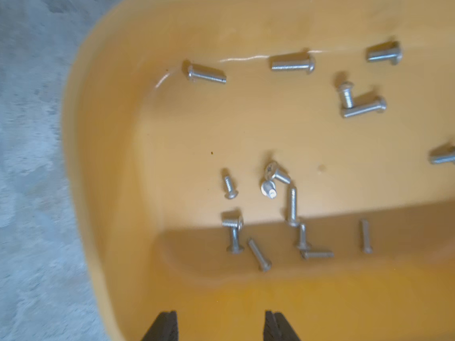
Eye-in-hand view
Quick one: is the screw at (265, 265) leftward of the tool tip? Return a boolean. false
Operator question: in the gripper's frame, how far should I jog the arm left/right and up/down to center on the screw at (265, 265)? It's 2.7 centimetres to the right and 4.7 centimetres down in the gripper's frame.
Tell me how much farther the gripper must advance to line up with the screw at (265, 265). Roughly 6.8 centimetres ahead of the tips.
